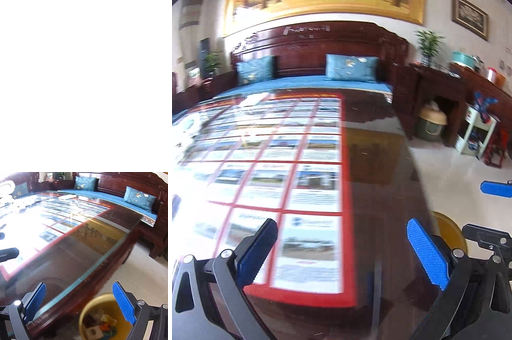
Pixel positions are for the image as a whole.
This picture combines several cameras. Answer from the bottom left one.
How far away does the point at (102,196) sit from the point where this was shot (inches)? I'd say 48.2 inches.
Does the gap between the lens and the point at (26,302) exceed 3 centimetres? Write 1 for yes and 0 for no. 1
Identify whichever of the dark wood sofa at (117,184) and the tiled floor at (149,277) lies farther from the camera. The dark wood sofa, by depth.
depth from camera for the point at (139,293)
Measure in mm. Maybe 696 millimetres.
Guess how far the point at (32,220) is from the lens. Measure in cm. 36.4 centimetres, roughly.
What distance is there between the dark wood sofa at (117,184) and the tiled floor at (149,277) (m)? It comes to 1.539 metres.
